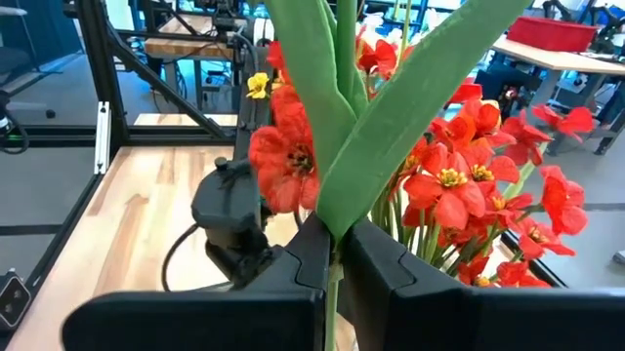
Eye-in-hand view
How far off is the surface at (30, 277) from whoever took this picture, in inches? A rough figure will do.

Maybe 16 inches.

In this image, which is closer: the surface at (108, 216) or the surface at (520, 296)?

The nearer one is the surface at (520, 296).

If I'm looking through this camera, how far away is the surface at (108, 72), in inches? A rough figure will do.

25 inches, roughly.

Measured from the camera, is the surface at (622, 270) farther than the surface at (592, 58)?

No.

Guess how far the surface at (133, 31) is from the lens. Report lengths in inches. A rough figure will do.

About 63 inches.

